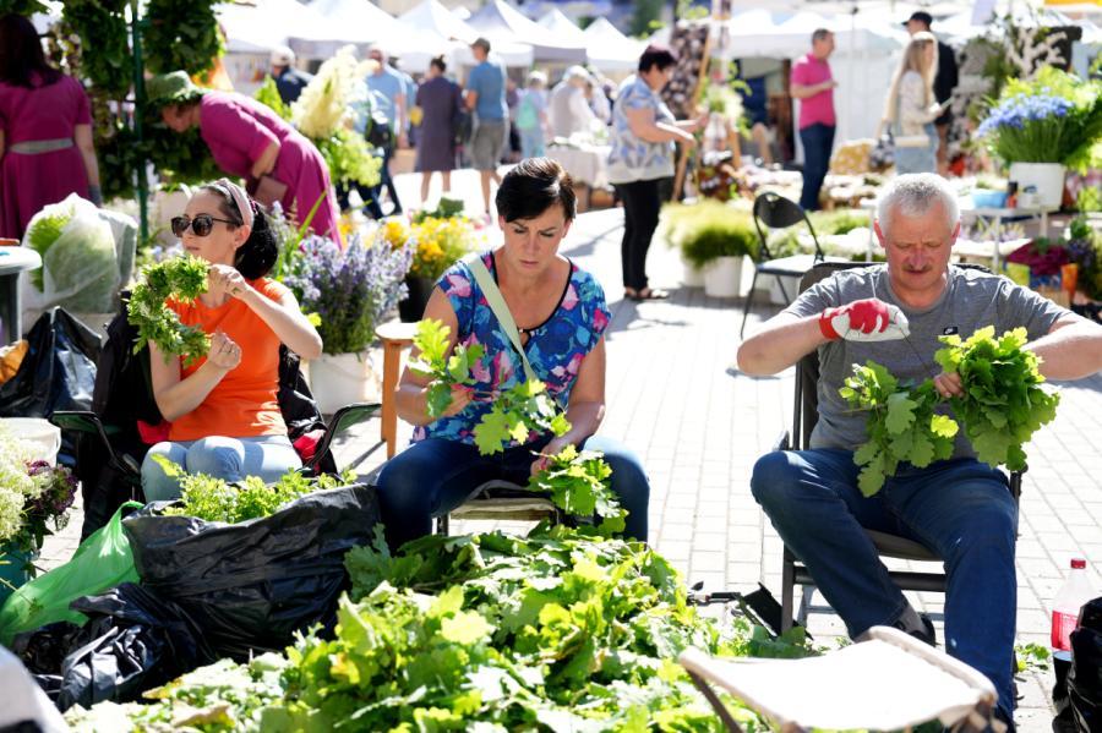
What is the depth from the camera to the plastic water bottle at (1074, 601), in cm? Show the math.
Edge pixels: (1087, 563), (1052, 653)
True size parallel to the image plane ≈ 26.7 cm
Size in pixels = √((1087 - 1052)² + (653 - 563)²) = 97 px
Focal length ≈ 1360 px
Distance = focal length · true size / size in pixels = 1360 · 26.7 / 97 = 374.4 cm
